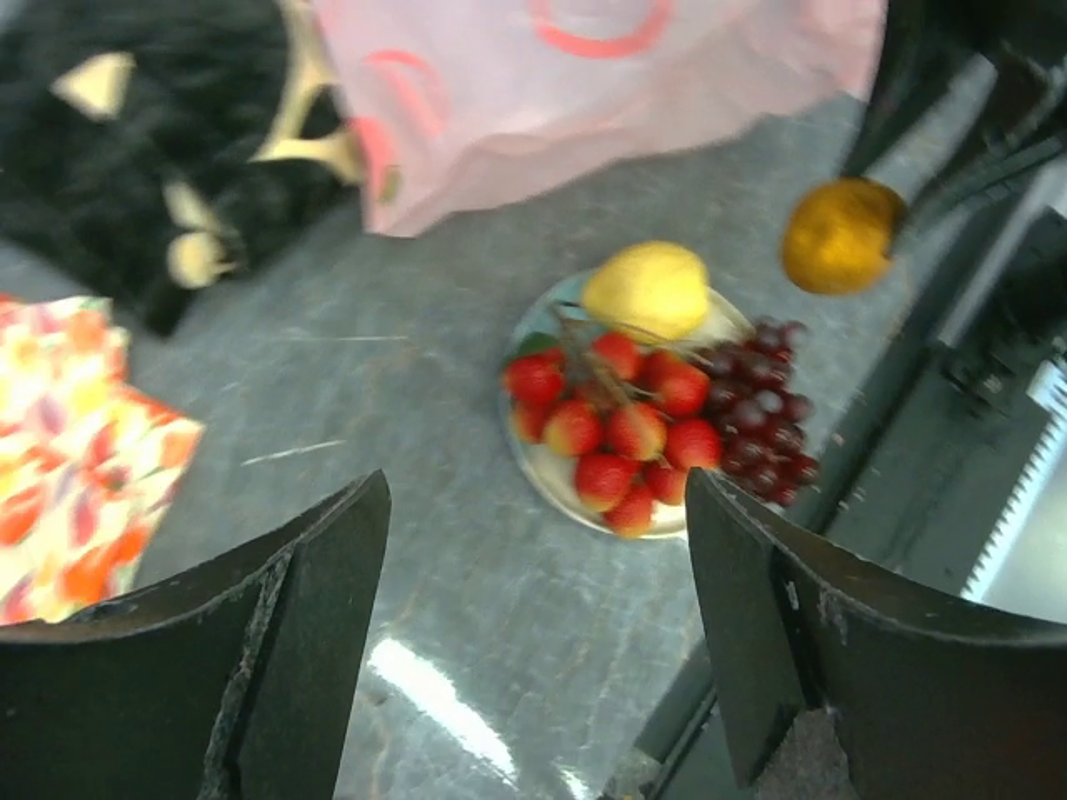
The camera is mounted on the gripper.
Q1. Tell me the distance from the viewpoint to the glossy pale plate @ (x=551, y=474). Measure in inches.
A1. 18.5 inches

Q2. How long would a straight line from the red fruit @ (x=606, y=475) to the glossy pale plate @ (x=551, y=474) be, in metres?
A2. 0.064 metres

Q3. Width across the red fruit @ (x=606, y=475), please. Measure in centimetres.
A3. 3.5 centimetres

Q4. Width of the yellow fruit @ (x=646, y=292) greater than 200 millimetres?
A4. no

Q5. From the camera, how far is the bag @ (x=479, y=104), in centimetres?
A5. 38.8 centimetres

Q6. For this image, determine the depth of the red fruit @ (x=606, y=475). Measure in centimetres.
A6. 41.6 centimetres

